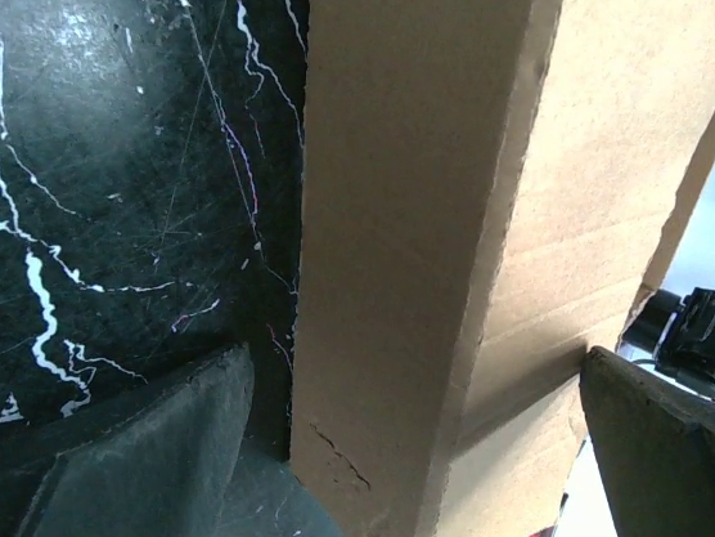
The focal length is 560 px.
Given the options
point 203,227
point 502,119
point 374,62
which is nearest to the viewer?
point 502,119

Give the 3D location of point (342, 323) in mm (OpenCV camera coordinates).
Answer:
(-3, 14, 142)

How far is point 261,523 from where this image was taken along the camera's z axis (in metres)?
0.200

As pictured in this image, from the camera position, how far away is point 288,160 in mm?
139

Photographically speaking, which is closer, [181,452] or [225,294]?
[181,452]

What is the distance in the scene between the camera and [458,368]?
110 mm

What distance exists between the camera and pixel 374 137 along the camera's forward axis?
0.113 metres

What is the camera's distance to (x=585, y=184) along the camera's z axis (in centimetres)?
10.1

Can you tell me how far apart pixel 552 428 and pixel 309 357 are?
72 millimetres

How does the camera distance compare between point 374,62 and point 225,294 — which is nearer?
point 374,62

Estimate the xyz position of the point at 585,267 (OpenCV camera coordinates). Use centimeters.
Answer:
(5.0, 0.0, 11.7)

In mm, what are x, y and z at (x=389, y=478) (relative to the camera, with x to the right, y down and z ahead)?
(8, 54, 142)

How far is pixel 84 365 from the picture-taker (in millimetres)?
120

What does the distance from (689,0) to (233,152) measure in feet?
0.308

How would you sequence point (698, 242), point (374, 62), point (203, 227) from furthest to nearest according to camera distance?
1. point (698, 242)
2. point (203, 227)
3. point (374, 62)

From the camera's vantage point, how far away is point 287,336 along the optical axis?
0.167 m

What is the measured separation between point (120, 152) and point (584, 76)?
8.3 centimetres

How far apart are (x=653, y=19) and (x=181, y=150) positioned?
91 mm

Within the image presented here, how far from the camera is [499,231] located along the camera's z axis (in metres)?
0.094

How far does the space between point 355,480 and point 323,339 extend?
0.140 ft

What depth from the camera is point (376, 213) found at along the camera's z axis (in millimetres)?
118

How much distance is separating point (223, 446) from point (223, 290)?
37 millimetres
